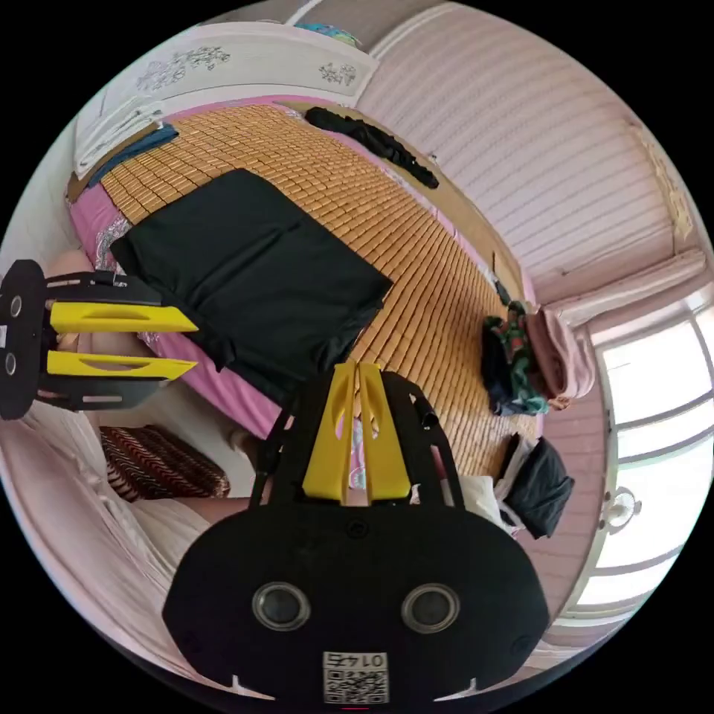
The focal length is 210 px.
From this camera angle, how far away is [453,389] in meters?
0.578

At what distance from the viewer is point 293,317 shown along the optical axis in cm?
37.1

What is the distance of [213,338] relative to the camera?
29.8cm

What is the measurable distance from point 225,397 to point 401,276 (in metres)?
0.537

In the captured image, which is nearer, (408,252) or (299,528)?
(299,528)

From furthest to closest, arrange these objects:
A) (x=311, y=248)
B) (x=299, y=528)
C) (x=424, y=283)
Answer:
(x=424, y=283)
(x=311, y=248)
(x=299, y=528)

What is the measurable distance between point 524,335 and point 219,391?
0.914 m

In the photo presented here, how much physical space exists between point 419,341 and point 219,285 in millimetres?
477

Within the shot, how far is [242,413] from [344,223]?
1.793 ft

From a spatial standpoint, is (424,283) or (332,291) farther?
(424,283)

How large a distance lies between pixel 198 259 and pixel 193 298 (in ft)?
0.277

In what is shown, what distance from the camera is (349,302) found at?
43.6cm

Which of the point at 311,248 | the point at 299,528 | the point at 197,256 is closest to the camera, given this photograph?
the point at 299,528

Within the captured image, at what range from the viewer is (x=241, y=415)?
33.8cm

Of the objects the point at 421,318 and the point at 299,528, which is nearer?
the point at 299,528

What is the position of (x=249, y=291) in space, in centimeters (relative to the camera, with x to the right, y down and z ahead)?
(-19.5, -13.0, 33.9)

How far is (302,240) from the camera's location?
41.3 centimetres

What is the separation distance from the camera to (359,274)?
467 millimetres

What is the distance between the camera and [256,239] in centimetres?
36.1

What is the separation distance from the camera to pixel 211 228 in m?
0.314

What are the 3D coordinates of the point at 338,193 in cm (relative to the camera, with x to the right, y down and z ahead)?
(-5.8, -54.4, 53.5)

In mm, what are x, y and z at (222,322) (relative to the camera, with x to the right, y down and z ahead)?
(-229, -69, 308)

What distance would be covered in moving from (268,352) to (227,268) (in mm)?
185
